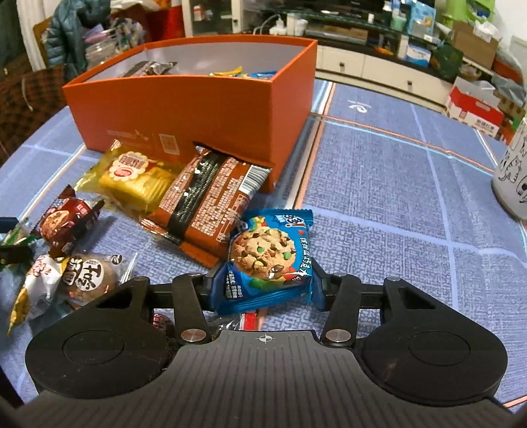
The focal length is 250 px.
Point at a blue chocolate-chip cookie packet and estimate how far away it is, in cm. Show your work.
Location: (269, 257)
Endpoints: (228, 253), (310, 255)
Span in pixels = √((310 − 228)² + (255 − 253)²) = 82 px
Real span ≈ 4.4 cm
Distance from the camera = focal length × real span / span in pixels = 250 × 4.4 / 82 = 13.4 cm
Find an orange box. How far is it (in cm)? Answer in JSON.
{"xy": [253, 120], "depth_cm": 16.1}
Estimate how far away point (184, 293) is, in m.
0.08
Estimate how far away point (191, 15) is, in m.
1.30
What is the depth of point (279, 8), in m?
1.16
